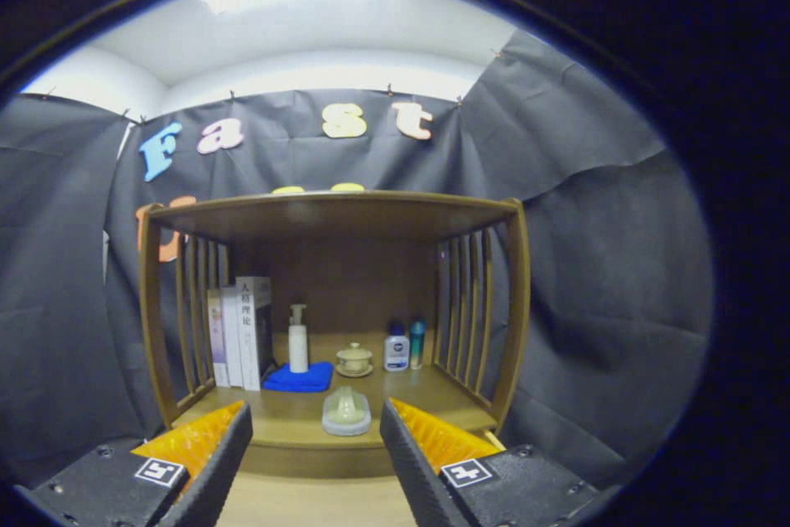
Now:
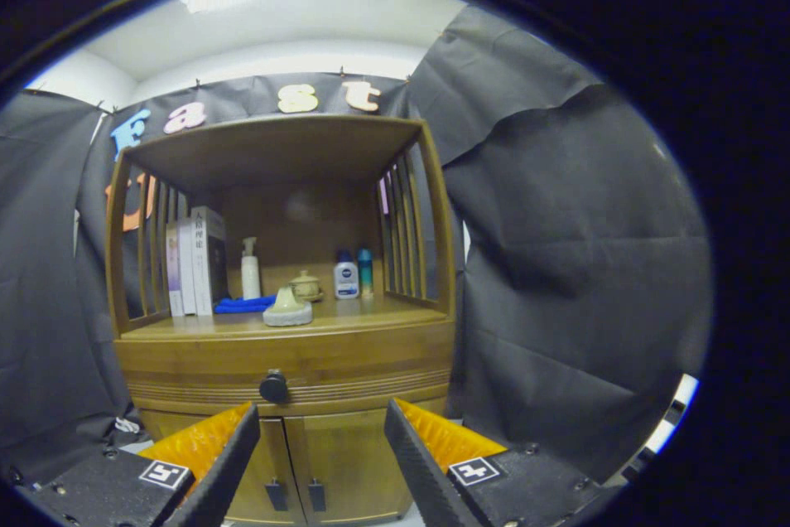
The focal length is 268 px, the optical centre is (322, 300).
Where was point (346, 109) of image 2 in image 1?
[397, 136]
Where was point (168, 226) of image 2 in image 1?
[210, 292]
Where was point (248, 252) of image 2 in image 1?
[296, 319]
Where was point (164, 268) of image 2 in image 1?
[207, 334]
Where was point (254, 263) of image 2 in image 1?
[302, 332]
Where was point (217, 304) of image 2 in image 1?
[265, 379]
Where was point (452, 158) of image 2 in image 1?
hidden
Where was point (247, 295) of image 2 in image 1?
[294, 367]
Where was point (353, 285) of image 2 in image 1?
[403, 358]
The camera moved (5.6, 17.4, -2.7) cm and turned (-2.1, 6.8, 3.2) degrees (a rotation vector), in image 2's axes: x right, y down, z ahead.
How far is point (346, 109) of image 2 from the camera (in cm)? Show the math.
In image 1: (397, 136)
Lens distortion: too large to triangulate
Estimated depth ~ 93.0 cm
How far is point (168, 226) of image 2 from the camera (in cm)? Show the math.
In image 1: (210, 292)
Lens distortion: too large to triangulate
Estimated depth ~ 51.1 cm
